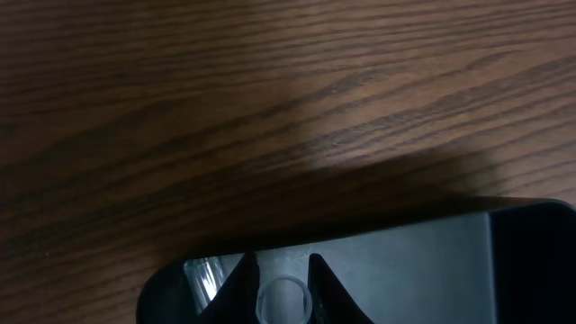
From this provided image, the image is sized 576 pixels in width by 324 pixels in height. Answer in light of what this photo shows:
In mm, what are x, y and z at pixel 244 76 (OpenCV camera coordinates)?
(-19, -45, 150)

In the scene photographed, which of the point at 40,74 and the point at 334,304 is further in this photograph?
the point at 40,74

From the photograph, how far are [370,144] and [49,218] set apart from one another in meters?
0.169

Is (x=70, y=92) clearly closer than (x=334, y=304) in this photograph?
No

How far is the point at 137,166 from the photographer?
0.147 meters

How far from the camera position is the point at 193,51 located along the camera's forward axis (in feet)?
0.482

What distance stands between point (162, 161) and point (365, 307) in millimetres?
132

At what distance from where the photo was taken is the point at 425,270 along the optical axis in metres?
0.158

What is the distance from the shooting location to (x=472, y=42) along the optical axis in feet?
0.523

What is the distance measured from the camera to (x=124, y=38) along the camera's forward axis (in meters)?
0.144

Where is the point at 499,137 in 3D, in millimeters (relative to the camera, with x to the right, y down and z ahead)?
(123, -14, 163)

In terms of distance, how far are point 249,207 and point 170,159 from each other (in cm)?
4.7

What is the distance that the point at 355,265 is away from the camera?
0.155m

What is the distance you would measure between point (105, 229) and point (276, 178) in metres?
0.091

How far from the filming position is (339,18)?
0.153 m

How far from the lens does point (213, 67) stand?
0.148 meters

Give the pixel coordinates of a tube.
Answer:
(283, 301)
